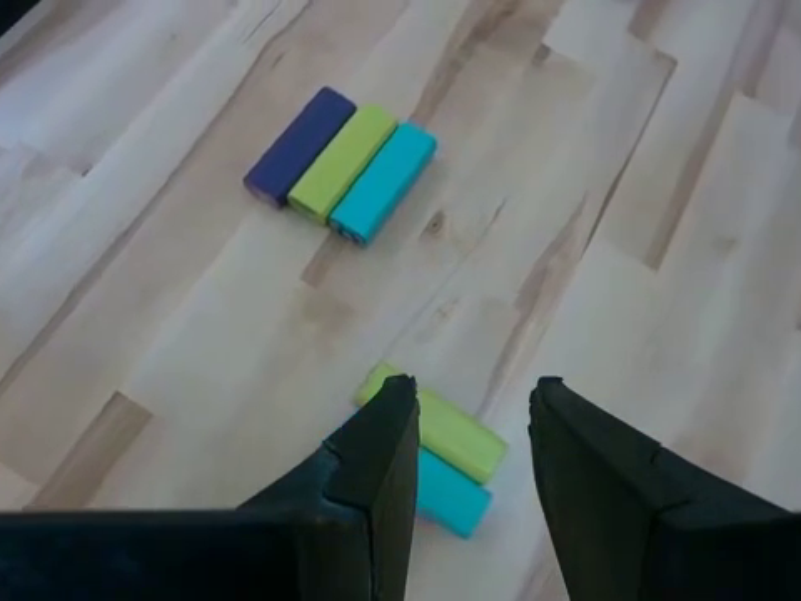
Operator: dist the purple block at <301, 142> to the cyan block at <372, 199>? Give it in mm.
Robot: 53mm
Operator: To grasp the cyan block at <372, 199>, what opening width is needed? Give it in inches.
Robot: 1.0in
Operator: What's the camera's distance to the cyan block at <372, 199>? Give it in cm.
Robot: 29.6cm
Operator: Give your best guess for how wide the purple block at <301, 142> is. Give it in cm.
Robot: 2.4cm
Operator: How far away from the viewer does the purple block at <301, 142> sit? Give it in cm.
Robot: 30.2cm
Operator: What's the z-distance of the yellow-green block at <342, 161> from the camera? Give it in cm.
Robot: 30.1cm
